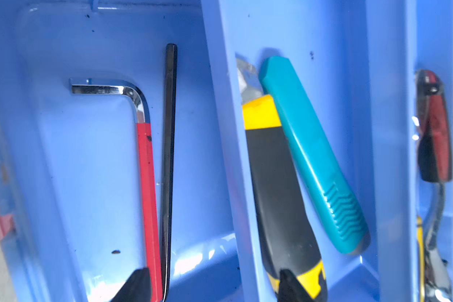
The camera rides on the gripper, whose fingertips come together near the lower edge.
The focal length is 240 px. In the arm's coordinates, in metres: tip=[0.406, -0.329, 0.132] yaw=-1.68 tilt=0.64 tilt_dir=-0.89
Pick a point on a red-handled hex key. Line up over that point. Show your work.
Red-handled hex key: at (148, 198)
Where the gripper would land: (147, 212)
Error right in the image: about 0.001 m
Error up in the image: about 0.010 m
Image right, in the arm's axes = (cos(yaw), sin(yaw)) = (cos(-1.68), sin(-1.68)) = (-0.109, -0.994)
Image up, in the arm's axes = (-sin(yaw), cos(yaw)) = (0.994, -0.109)
Move = error right * image right + error up * image up = 0.001 * (-0.109, -0.994) + 0.010 * (0.994, -0.109) = (0.010, -0.002) m
Goal = tip + move = (0.406, -0.329) + (0.010, -0.002) = (0.416, -0.331) m
Distance to move = sqrt(0.010^2 + (-0.002)^2) = 0.010 m
Already lined up (within 0.02 m)? 0.010 < 0.02, so yes
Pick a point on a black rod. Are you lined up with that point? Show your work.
Black rod: at (168, 160)
Where the gripper would land: (147, 212)
Error right in the image: about 0.017 m
Error up in the image: about 0.037 m
Image right, in the arm's axes = (cos(yaw), sin(yaw)) = (cos(-1.68), sin(-1.68)) = (-0.109, -0.994)
Image up, in the arm's axes = (-sin(yaw), cos(yaw)) = (0.994, -0.109)
Move = error right * image right + error up * image up = 0.017 * (-0.109, -0.994) + 0.037 * (0.994, -0.109) = (0.035, -0.021) m
Goal = tip + move = (0.406, -0.329) + (0.035, -0.021) = (0.441, -0.350) m
Distance to move = sqrt(0.035^2 + (-0.021)^2) = 0.041 m
Lined up (within 0.02 m)? 0.041 >= 0.02, so no
